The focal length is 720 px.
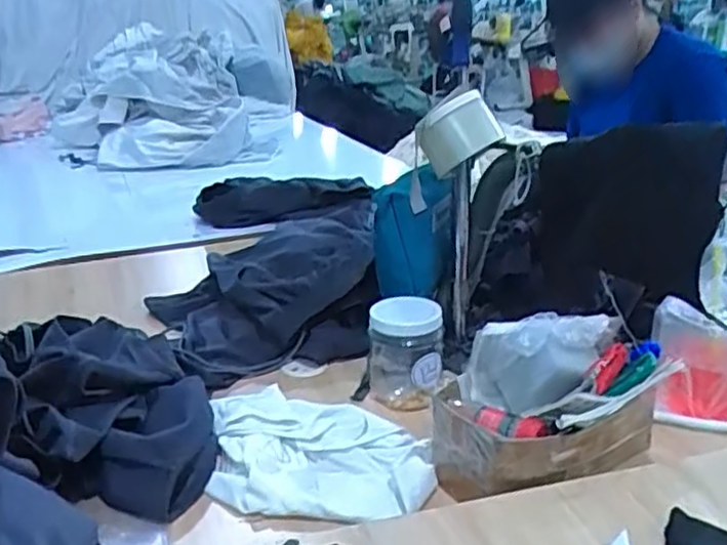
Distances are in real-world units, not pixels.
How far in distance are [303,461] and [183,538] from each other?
0.150m

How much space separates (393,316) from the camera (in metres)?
0.912

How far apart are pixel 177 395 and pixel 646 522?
49.9cm

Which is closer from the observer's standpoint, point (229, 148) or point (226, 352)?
point (226, 352)

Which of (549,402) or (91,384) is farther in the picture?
(91,384)

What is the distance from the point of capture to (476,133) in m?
0.901

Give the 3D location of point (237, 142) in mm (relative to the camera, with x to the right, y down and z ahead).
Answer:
(-372, -383, 2090)

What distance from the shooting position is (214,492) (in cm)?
75.6

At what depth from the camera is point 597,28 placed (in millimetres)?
1475

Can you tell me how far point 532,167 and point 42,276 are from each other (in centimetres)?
99.7

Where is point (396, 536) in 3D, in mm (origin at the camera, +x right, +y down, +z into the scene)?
(29, 235, 639)

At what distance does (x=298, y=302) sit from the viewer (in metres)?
1.023

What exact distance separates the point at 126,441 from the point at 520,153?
0.559 m

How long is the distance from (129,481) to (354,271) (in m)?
0.429

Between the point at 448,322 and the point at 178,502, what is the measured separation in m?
0.472

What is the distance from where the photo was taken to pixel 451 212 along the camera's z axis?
0.977 m

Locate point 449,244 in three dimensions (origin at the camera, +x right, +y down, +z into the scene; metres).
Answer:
(0.118, -0.039, 0.997)

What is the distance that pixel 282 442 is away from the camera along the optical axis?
0.801 meters

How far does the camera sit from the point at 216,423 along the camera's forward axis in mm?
836

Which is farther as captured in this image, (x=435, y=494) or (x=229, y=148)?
(x=229, y=148)

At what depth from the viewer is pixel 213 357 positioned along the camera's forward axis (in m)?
1.005

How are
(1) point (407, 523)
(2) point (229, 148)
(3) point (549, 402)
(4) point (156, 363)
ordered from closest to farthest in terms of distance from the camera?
(1) point (407, 523)
(3) point (549, 402)
(4) point (156, 363)
(2) point (229, 148)

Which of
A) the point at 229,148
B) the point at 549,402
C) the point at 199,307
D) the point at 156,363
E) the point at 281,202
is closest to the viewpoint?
the point at 549,402
